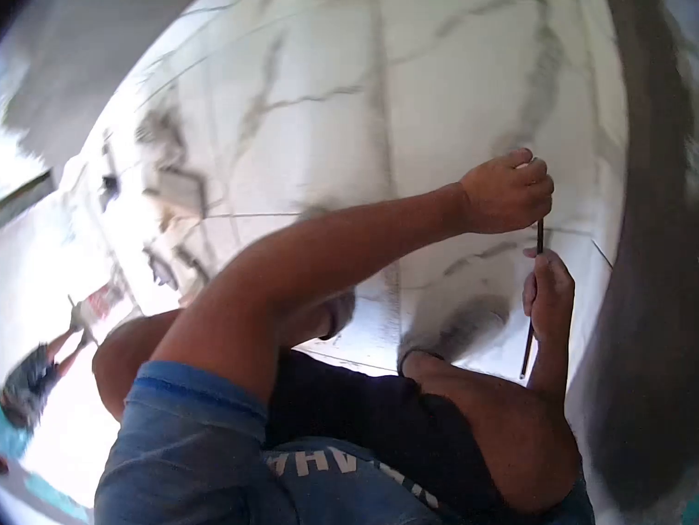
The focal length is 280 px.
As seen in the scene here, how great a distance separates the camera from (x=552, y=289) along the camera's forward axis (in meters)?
0.282

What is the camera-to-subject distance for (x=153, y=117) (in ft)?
1.915

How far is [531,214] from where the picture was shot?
0.851 feet

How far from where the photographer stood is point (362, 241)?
24.9 centimetres

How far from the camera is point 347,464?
0.678ft

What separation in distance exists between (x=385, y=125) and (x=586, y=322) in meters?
0.469

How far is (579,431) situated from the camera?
280mm

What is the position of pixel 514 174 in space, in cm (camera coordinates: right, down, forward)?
(17.2, -9.5, 25.3)

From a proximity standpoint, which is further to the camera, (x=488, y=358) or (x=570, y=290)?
(x=488, y=358)

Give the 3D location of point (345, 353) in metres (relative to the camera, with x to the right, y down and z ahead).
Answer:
(-0.011, 0.236, 0.715)

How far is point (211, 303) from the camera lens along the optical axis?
0.652ft

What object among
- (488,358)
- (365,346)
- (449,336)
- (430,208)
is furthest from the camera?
(365,346)

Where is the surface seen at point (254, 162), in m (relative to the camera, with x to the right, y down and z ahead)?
(-0.196, -0.204, 0.535)

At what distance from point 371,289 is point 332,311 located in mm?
103

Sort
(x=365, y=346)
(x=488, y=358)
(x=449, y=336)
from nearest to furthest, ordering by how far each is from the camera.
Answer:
(x=449, y=336) < (x=488, y=358) < (x=365, y=346)

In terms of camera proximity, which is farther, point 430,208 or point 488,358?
point 488,358

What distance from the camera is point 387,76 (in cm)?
37.0

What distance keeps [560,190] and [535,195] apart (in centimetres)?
16.2

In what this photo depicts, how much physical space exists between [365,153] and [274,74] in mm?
239

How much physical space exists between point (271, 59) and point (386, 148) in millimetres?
290

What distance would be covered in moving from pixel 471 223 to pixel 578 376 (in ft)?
1.201

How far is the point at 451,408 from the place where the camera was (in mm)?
259
